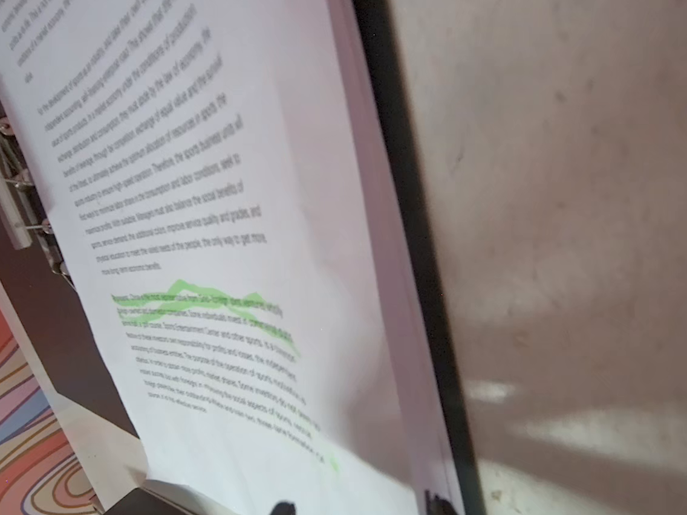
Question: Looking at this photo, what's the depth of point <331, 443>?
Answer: 11.8 cm

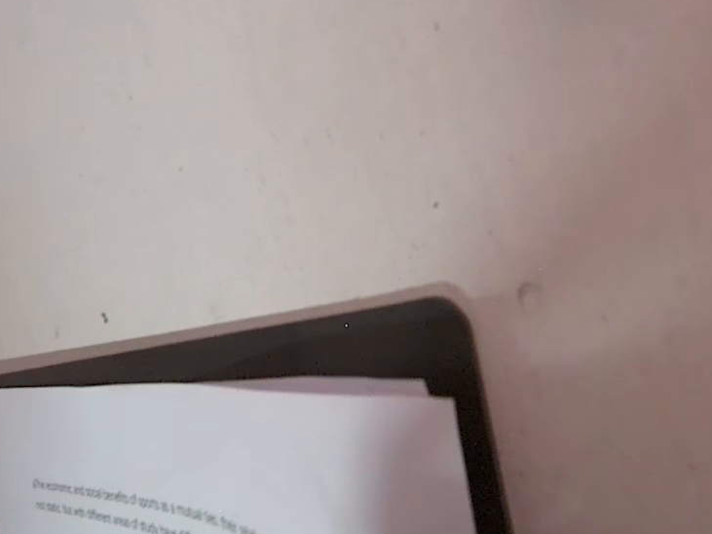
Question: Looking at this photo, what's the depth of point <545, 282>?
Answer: 9.2 cm

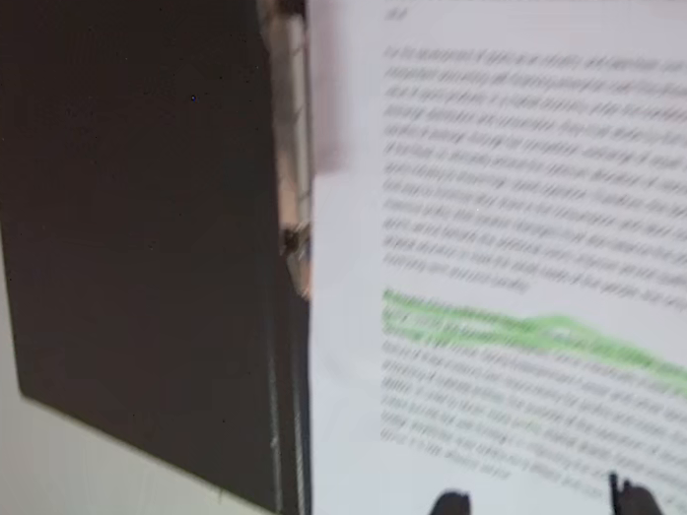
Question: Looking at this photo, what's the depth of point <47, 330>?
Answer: 45.8 cm

